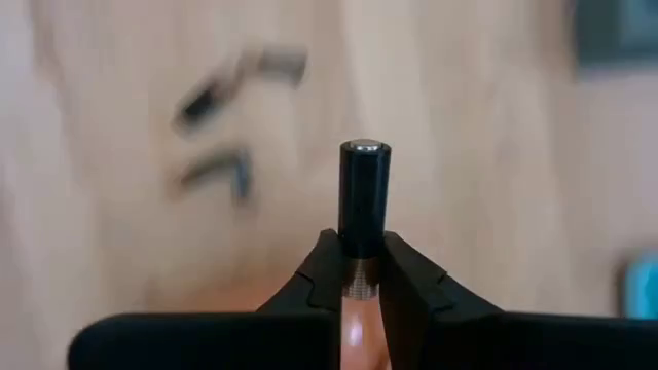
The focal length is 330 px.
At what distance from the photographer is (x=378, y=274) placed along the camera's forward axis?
0.09 meters

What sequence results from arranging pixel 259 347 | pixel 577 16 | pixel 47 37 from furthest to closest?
pixel 577 16 → pixel 47 37 → pixel 259 347

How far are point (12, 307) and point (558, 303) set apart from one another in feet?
1.23

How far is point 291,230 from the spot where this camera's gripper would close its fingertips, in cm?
12.4

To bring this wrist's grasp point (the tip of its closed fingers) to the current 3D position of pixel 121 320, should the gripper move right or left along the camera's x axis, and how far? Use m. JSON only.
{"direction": "left", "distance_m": 0.033}

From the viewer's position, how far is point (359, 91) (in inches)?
9.07

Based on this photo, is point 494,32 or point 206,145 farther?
point 494,32

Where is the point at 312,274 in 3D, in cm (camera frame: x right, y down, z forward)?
(-0.4, 2.0, 7.5)

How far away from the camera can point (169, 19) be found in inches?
8.44

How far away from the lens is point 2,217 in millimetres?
205

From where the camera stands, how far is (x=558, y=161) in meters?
0.25

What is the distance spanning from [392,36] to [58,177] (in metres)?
0.24

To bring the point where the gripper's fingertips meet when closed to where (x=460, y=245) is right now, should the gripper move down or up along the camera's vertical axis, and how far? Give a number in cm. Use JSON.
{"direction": "down", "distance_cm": 2.3}

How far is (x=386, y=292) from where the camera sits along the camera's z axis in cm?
8.4

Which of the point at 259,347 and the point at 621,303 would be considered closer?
the point at 259,347

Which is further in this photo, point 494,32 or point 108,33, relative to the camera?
point 494,32

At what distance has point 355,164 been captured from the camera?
8.1 centimetres

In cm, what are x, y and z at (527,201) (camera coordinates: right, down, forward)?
(14.6, 1.1, 24.7)

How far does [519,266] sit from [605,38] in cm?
16.6

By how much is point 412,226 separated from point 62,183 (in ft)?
0.76

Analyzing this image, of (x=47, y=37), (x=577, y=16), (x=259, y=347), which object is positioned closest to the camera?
(x=259, y=347)

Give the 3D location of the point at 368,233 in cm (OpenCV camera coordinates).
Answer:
(1.0, 1.2, 8.9)

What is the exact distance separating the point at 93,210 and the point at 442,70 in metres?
0.25

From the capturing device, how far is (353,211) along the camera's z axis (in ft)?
0.28

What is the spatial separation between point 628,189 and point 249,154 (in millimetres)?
288

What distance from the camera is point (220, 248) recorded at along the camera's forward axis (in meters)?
0.22

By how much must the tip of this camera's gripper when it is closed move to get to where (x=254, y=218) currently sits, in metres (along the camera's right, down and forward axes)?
(-0.062, 0.002, 0.115)
